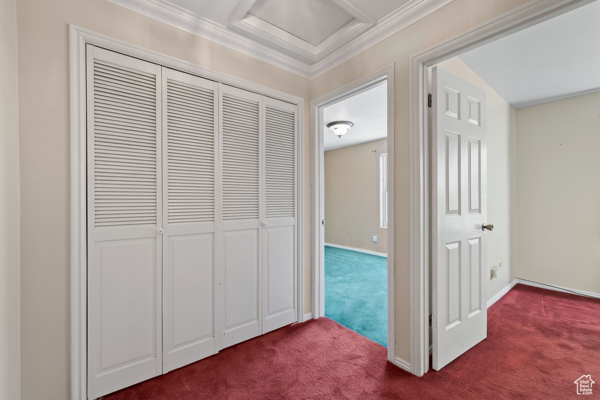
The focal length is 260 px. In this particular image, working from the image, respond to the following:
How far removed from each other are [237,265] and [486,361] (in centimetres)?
201

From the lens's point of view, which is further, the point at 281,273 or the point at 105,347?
the point at 281,273

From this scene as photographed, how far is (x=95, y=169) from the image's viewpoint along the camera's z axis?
1567 mm

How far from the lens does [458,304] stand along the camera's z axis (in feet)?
6.54

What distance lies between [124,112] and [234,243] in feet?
3.88

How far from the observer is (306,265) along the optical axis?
2590 millimetres

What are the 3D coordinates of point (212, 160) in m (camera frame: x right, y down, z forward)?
(-0.67, -0.31, 2.02)

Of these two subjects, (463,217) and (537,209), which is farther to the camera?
(537,209)

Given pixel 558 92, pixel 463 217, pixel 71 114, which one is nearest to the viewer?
pixel 71 114

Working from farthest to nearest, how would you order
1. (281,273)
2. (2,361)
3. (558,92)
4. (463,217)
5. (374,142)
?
(374,142)
(558,92)
(281,273)
(463,217)
(2,361)

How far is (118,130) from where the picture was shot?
1.64 m

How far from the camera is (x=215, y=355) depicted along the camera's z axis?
6.58 feet

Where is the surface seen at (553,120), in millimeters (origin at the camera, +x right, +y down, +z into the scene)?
(3263, -1018, 3373)

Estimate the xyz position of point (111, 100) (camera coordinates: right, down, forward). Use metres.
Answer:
(-1.16, -0.61, 1.61)

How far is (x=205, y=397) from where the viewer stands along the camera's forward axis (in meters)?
1.58

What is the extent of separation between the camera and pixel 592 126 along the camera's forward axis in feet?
10.2

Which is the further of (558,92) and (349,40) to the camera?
(558,92)

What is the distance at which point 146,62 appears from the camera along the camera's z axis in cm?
174

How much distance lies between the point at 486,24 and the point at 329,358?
2358 millimetres

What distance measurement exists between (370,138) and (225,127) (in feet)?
13.7

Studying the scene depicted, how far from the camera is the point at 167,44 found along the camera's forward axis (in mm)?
1819

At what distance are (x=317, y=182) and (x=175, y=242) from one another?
1.38 m

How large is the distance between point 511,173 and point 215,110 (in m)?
3.84
